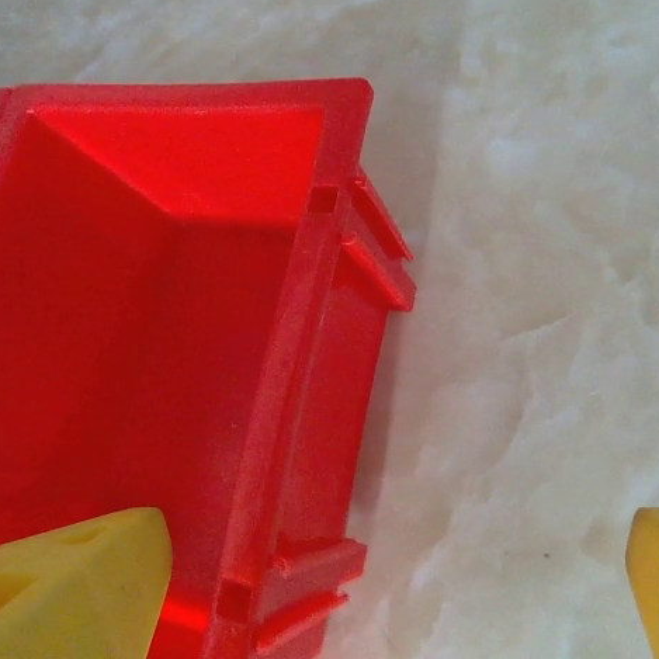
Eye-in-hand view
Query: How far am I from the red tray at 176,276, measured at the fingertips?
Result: Close to 17.6 cm.
